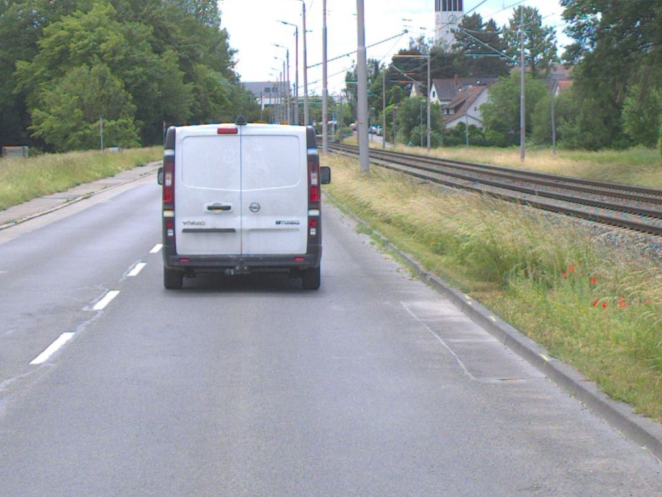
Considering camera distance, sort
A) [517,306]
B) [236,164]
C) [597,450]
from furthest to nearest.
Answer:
1. [236,164]
2. [517,306]
3. [597,450]

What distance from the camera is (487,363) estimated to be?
17.2 meters

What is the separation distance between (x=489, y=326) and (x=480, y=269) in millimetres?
6023

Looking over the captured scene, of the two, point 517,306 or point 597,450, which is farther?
point 517,306

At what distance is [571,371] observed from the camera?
15.4 meters

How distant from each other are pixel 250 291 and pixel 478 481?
1476cm

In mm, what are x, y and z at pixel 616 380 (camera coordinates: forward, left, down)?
(14343, -1841, 845)

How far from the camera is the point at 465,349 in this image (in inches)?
731

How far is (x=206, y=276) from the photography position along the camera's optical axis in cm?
2515

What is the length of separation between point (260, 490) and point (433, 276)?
18.3 metres

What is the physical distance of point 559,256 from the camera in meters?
23.4

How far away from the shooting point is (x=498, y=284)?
79.3ft

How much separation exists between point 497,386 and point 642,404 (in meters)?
2.57

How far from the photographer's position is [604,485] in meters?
10.8

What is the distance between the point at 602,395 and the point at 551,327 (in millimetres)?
5127

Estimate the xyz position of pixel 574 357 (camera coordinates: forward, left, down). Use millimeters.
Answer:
(15901, -1743, 773)

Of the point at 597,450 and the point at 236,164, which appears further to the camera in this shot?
the point at 236,164

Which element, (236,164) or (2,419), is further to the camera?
(236,164)

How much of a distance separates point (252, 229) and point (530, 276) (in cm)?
333

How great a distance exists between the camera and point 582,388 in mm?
14946

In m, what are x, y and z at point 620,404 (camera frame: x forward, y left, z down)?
(13.49, -1.76, 0.93)

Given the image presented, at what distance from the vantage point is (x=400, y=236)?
127 ft

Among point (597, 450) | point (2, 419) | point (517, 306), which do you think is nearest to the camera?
point (597, 450)
